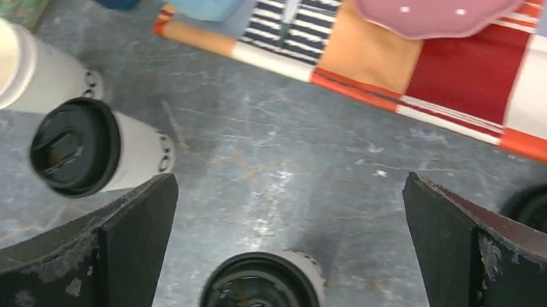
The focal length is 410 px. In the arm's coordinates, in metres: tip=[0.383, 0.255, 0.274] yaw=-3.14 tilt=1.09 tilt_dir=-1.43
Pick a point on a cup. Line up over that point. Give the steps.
Cup: at (17, 73)
Spot straight below the gripper: (360, 199)
Error right in the picture ≈ -0.293 m
Error up in the picture ≈ 0.113 m
Picture right, in the arm's axes = (cos(yaw), sin(yaw)) = (cos(-3.14), sin(-3.14)) = (-1.000, -0.002)
Picture up, in the arm's axes = (-sin(yaw), cos(yaw)) = (0.002, -1.000)
Move = error right × picture right + error up × picture up = -0.293 × (-1.000, -0.002) + 0.113 × (0.002, -1.000) = (0.293, -0.112) m
New position = tip + move = (0.383, 0.255) + (0.293, -0.112) = (0.676, 0.143) m
Length of the move = √(0.293² + (-0.112)²) = 0.314 m
Lined up before the move (within 0.02 m)? 0.314 ≥ 0.02, so no
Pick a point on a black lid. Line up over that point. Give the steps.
Black lid: at (76, 145)
Spot straight below the gripper: (360, 199)
Error right in the picture ≈ -0.222 m
Error up in the picture ≈ 0.044 m
Picture right, in the arm's axes = (cos(yaw), sin(yaw)) = (cos(-3.14), sin(-3.14)) = (-1.000, -0.002)
Picture up, in the arm's axes = (-sin(yaw), cos(yaw)) = (0.002, -1.000)
Move = error right × picture right + error up × picture up = -0.222 × (-1.000, -0.002) + 0.044 × (0.002, -1.000) = (0.222, -0.044) m
New position = tip + move = (0.383, 0.255) + (0.222, -0.044) = (0.605, 0.211) m
Length of the move = √(0.222² + (-0.044)²) = 0.226 m
Lined up before the move (within 0.02 m)? 0.226 ≥ 0.02, so no
